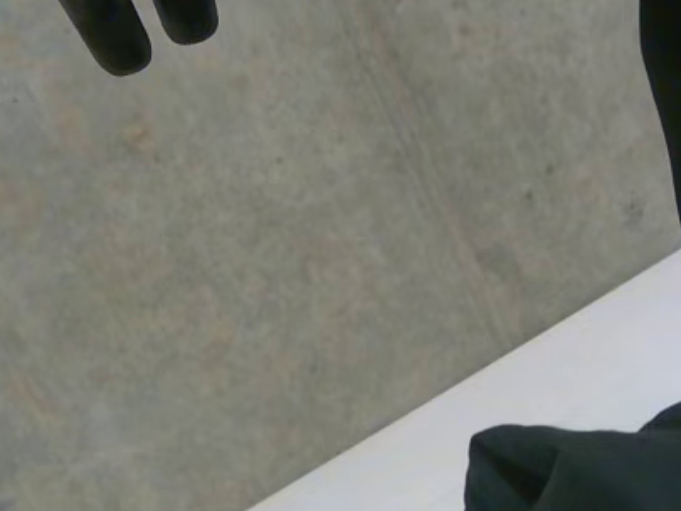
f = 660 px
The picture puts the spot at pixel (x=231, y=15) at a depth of 0.67 meters.
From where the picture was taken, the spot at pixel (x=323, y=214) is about 0.71 meters away.
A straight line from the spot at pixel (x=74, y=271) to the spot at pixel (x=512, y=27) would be 0.53 meters long.
